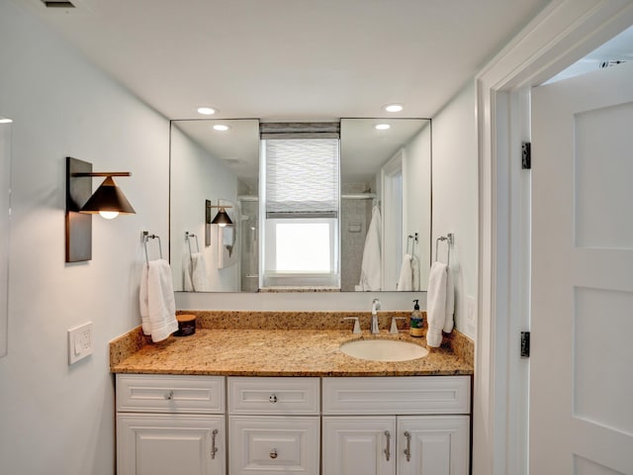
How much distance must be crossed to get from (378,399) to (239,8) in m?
1.65

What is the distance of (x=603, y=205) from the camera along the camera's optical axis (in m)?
1.17

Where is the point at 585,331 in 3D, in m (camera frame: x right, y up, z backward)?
(0.93, -0.32, -1.21)

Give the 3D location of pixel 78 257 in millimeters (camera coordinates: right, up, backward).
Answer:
(-942, -80, -1388)

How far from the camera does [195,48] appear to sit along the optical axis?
1373 mm

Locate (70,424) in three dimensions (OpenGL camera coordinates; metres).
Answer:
(-0.95, -0.72, -1.36)

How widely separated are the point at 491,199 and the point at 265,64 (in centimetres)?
110

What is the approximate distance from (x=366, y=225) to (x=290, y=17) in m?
1.32

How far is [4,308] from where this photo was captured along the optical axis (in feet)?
3.46

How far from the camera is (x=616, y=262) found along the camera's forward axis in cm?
113

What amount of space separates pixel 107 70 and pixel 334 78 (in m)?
1.02

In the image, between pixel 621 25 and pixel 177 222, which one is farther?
pixel 177 222

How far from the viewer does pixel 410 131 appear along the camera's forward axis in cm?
222

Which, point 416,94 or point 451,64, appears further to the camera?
point 416,94

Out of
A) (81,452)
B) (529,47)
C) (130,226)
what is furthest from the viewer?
(130,226)

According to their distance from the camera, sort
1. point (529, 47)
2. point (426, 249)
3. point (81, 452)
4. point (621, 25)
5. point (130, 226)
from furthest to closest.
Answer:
point (426, 249), point (130, 226), point (81, 452), point (529, 47), point (621, 25)

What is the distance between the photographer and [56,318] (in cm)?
129

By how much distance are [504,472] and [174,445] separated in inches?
56.6

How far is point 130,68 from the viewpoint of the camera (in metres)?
1.54

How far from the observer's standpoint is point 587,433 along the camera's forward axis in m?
1.20

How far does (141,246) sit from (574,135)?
2036mm

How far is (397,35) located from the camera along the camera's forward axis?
1.28m
